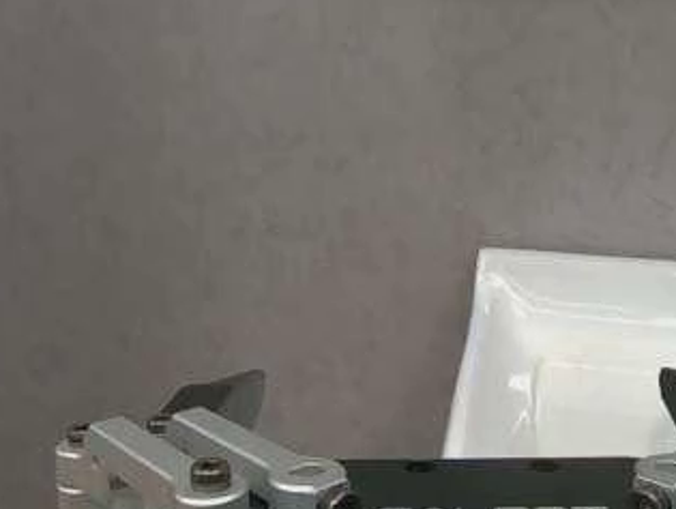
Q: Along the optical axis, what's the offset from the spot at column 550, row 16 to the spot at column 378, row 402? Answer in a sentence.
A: Along the optical axis, the spot at column 378, row 402 lies beyond the spot at column 550, row 16 by 16.2 centimeters.
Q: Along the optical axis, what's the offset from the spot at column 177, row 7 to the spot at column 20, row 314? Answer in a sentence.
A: Along the optical axis, the spot at column 20, row 314 lies beyond the spot at column 177, row 7 by 14.3 centimeters.
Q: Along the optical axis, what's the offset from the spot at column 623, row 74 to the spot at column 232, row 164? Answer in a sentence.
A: Along the optical axis, the spot at column 232, row 164 lies beyond the spot at column 623, row 74 by 10.5 centimeters.
